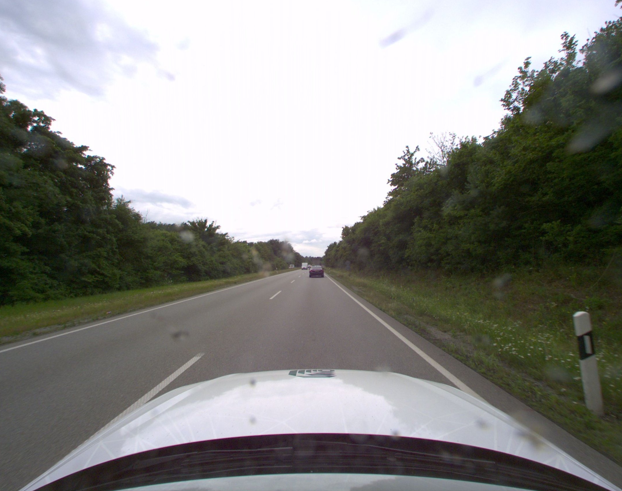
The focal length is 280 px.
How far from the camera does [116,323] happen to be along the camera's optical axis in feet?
24.8

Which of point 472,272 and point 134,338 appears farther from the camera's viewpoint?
point 472,272

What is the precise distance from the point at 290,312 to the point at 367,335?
11.7 feet

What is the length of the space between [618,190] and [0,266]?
1036 inches

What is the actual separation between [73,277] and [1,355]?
60.8 ft

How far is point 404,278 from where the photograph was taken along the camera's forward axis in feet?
69.7

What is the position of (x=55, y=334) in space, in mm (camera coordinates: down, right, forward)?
(2051, -5901, 6292)

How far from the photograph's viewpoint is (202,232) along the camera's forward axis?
53958 millimetres

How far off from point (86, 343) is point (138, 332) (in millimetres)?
1101

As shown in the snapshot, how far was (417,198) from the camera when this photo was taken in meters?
17.9

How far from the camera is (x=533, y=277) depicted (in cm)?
956

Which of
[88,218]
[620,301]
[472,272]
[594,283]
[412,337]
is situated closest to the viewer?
[412,337]

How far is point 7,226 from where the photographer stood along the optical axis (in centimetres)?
1365

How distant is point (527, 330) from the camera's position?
6713 mm

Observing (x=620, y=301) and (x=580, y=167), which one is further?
(x=580, y=167)

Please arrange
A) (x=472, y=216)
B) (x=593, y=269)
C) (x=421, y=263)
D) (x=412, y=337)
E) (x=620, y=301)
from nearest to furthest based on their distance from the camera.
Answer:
(x=412, y=337), (x=620, y=301), (x=593, y=269), (x=472, y=216), (x=421, y=263)

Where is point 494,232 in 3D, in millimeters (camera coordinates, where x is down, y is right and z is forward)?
(-490, 7586, 11760)

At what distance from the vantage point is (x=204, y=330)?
6534 millimetres

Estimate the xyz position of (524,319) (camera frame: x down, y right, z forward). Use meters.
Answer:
(2.03, 5.94, 7.75)

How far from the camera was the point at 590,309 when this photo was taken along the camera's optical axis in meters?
6.67

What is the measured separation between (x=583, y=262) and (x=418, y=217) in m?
13.5

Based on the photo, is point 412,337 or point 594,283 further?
point 594,283

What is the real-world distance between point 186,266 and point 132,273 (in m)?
7.29
